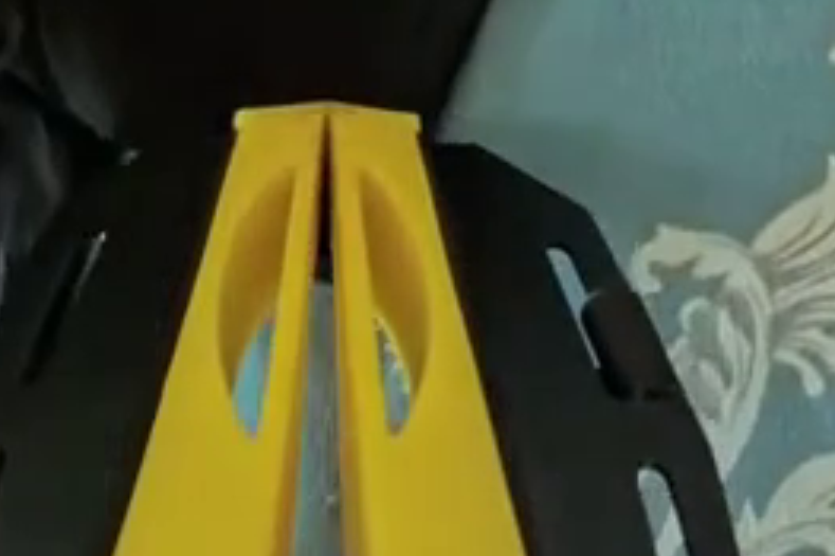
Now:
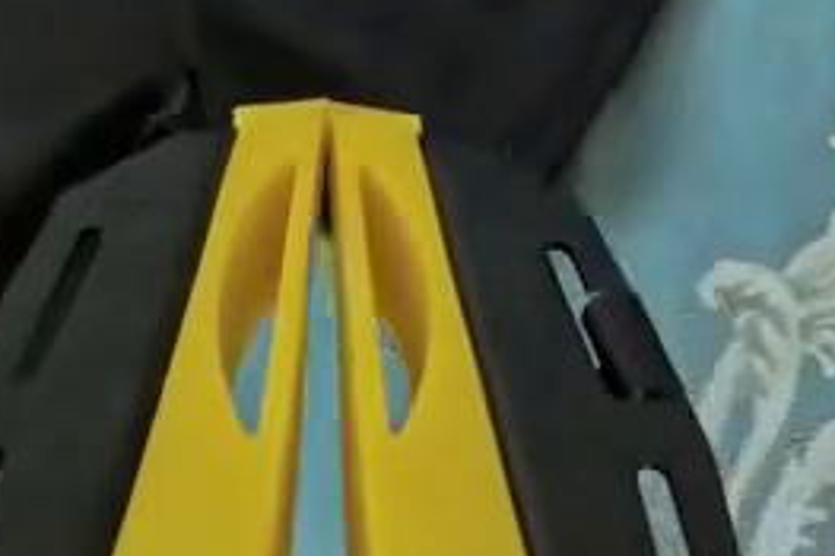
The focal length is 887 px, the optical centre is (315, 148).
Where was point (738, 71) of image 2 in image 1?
out of view
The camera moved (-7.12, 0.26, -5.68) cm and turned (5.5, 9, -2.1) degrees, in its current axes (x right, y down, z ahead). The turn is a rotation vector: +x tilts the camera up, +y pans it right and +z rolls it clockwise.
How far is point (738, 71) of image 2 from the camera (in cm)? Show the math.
Match in image 1: out of view, so can't triangulate
Depth by eye ≈ 24.5 cm
